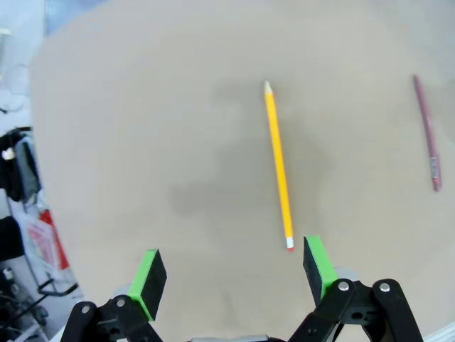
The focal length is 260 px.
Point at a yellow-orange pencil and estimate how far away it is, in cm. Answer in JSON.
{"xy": [277, 164], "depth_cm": 26.0}
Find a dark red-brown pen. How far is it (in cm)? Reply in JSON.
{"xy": [426, 132], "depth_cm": 23.4}
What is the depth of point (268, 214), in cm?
27.6
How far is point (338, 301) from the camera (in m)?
0.086
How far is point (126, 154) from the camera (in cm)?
28.8
